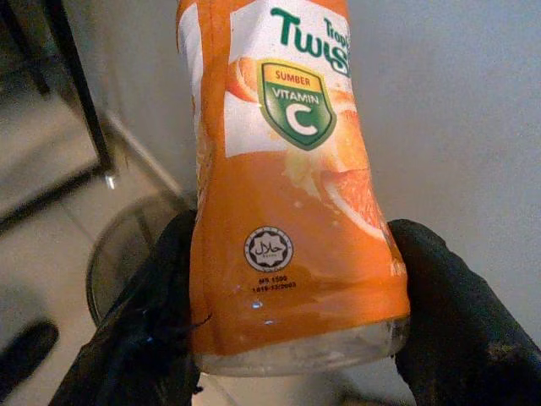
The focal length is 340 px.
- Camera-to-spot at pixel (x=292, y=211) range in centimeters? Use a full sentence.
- The estimated depth of the spot at pixel (x=292, y=211) from the camera is 7.0 cm.
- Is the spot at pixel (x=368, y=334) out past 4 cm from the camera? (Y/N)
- Y.
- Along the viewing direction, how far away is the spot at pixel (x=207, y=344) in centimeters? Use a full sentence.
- Looking through the camera, the spot at pixel (x=207, y=344) is about 6.6 cm away.
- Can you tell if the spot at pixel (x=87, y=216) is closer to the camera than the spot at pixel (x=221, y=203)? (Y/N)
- N.
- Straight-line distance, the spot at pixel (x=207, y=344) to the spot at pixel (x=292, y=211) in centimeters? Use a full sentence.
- Between the spot at pixel (x=207, y=344) and the spot at pixel (x=292, y=211), the distance is 3.1 cm.
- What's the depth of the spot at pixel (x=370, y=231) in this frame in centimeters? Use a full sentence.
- From where the picture was taken, the spot at pixel (x=370, y=231) is about 7.4 cm away.
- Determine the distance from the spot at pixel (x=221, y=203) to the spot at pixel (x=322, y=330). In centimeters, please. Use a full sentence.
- Between the spot at pixel (x=221, y=203) and the spot at pixel (x=322, y=330), the distance is 3.2 cm.
